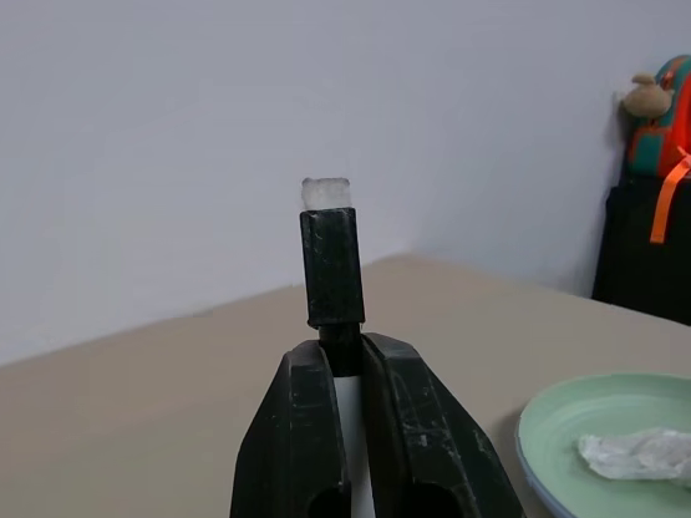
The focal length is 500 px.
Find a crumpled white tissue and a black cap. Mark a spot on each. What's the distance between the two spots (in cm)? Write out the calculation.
Crumpled white tissue: pixel (639, 453), depth ≈ 30.6 cm
Black cap: pixel (333, 267), depth ≈ 9.6 cm
Difference in the image plane ≈ 23.3 cm
Depth difference = 30.6 − 9.6 = 21.0 cm
Distance = √(difference in the image plane² + depth difference²) = √(23.3² + 21.0²) = 31.4 cm
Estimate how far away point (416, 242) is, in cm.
80.3
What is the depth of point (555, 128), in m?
0.87
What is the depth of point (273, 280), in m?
0.69
